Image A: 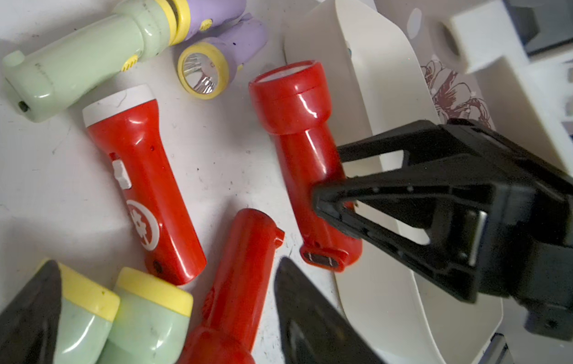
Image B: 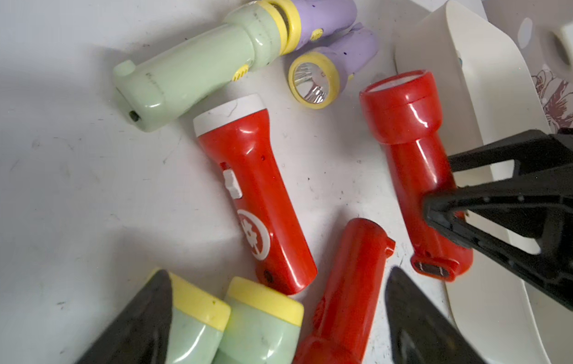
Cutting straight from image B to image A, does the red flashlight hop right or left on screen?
left

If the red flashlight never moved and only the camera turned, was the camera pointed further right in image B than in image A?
no

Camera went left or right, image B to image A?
right

